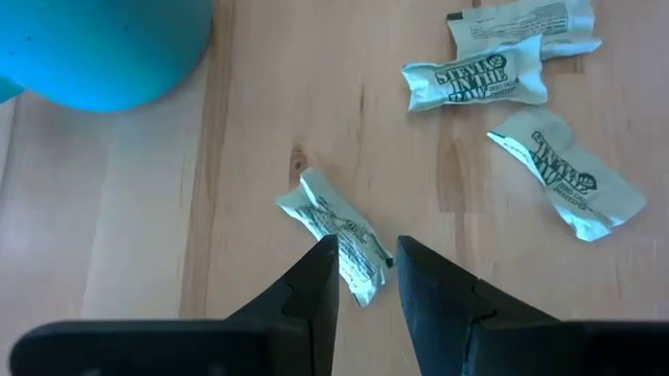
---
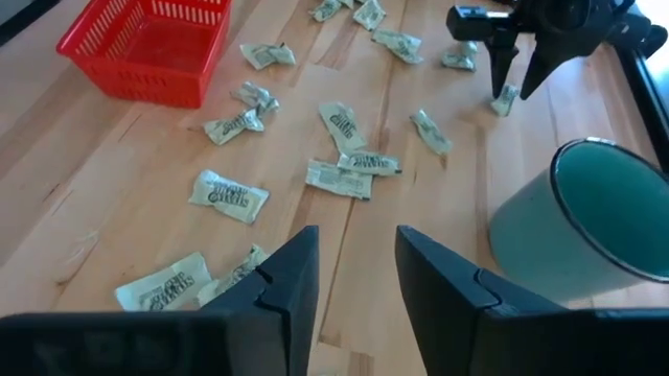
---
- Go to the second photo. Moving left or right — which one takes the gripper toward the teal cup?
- Right
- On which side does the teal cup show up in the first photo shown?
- Left
